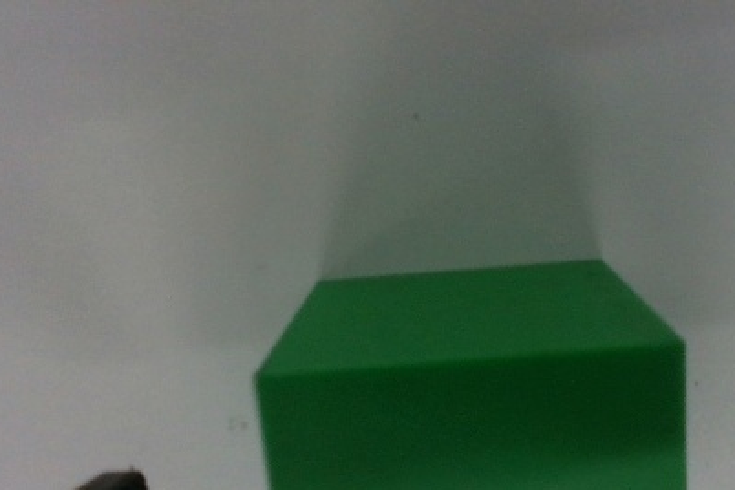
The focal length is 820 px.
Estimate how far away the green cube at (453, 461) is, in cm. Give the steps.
Physical size ≈ 4.8 cm
Edges: (268, 463), (685, 459)
Apparent size = √((685 - 268)² + (463 - 459)²) = 417 px
Depth = focal length × physical size / apparent size = 820 × 4.8 / 417 = 9.4 cm
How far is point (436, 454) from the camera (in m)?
0.091
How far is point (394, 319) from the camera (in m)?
0.108
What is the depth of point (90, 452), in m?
0.145
